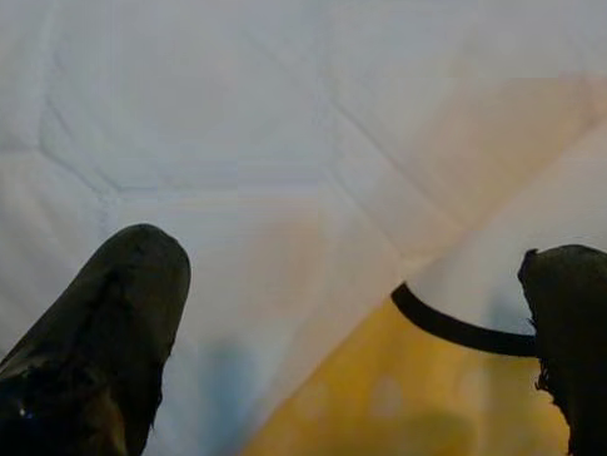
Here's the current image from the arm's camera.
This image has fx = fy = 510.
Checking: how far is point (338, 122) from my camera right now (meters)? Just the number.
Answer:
0.195
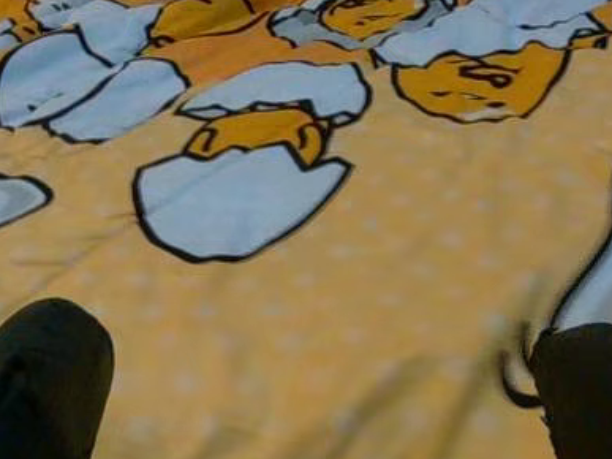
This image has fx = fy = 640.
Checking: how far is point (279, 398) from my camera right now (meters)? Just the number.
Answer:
0.259
